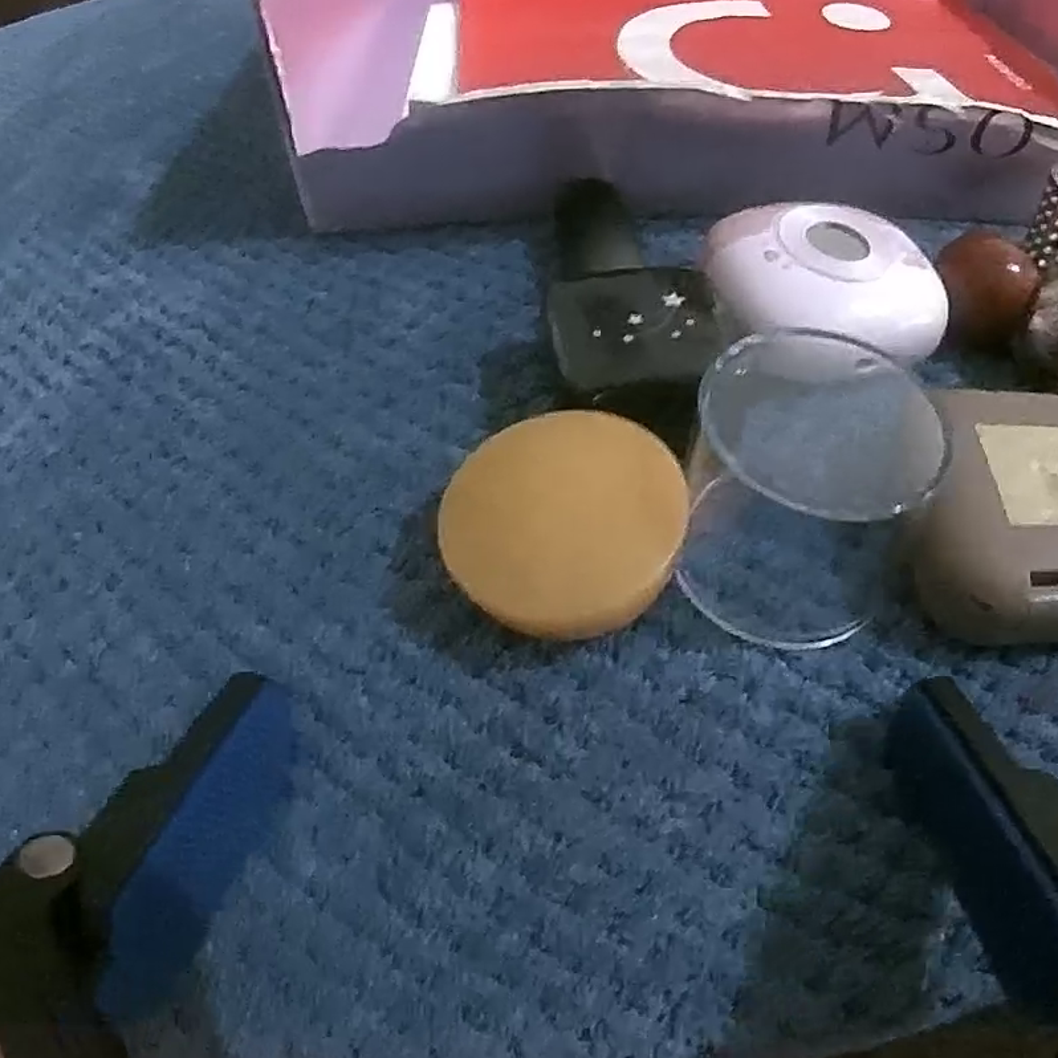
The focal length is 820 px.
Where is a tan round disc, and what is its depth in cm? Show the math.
Pixel: (562, 521)
Opposite edges: (452, 479), (672, 564)
Size in pixels = √((672 − 452)² + (564 − 479)²) = 236 px
True size ≈ 3.6 cm
Depth = focal length × true size / size in pixels = 820 × 3.6 / 236 = 12.5 cm
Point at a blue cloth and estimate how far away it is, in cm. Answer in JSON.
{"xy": [76, 438], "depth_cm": 15.0}
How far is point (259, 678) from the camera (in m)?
0.103
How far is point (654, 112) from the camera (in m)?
0.169
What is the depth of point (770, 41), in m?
0.296
